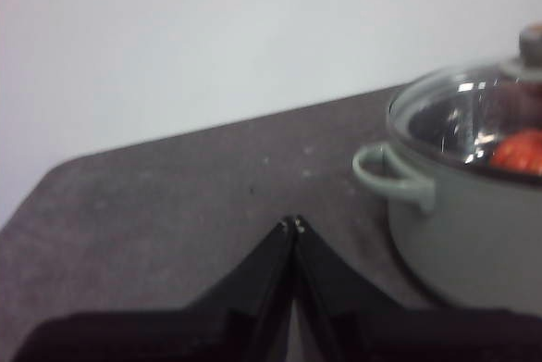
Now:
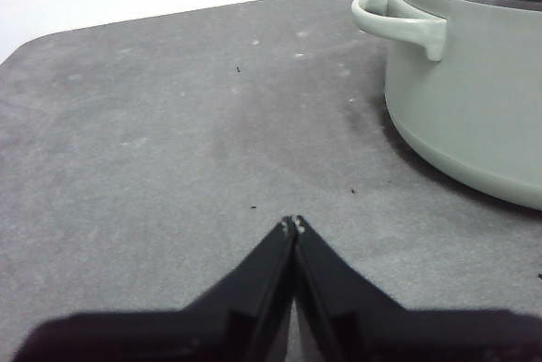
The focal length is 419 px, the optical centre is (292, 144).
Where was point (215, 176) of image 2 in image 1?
hidden
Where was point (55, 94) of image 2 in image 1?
[83, 224]
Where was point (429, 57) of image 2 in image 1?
[423, 212]
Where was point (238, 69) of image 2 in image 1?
[251, 190]
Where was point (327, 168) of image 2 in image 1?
hidden
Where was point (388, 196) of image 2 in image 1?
hidden
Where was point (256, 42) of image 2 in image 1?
[267, 160]
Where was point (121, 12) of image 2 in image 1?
[142, 134]
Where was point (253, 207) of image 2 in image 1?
hidden
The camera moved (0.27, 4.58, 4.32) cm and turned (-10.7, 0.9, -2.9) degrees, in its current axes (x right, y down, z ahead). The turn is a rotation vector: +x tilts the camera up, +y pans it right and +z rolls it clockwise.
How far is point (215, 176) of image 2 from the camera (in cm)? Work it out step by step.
In image 1: hidden, so can't triangulate
Depth by eye: about 33.9 cm
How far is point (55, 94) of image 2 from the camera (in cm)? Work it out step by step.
In image 1: (83, 224)
Lens distortion: small
Corrected for the turn = (83, 224) rotated by (10.7, -0.9, 2.9) degrees = (76, 134)
Parallax in y = 134 - 94 = 40 px
Pixels from centre = 134 - 144 = -10 px
Depth = (focal length * move down - pixels from centre * move ahead) / parallax = (419 * 4.58 - (-10) * 4.32) / 40 = (1919.02 - (-43.2)) / 40 = 1962.22 / 40 = 49.1 cm
